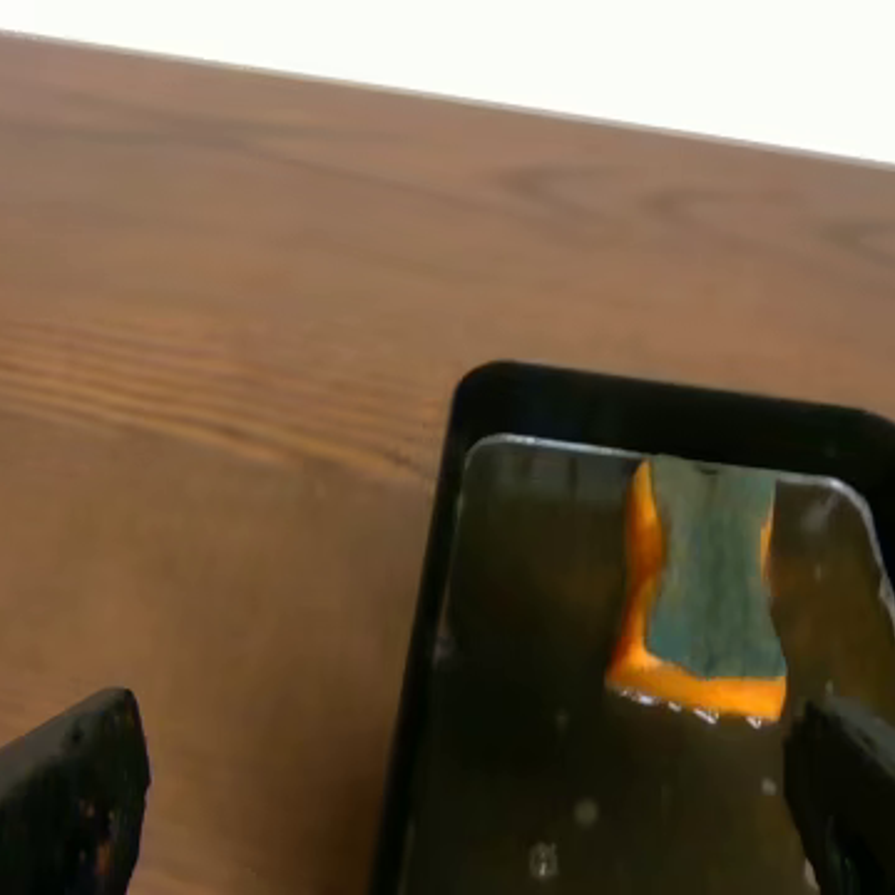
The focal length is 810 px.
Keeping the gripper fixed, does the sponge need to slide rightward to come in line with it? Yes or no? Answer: no
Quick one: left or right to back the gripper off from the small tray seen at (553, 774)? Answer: left
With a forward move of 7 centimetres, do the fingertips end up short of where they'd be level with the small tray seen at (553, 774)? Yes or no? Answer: yes
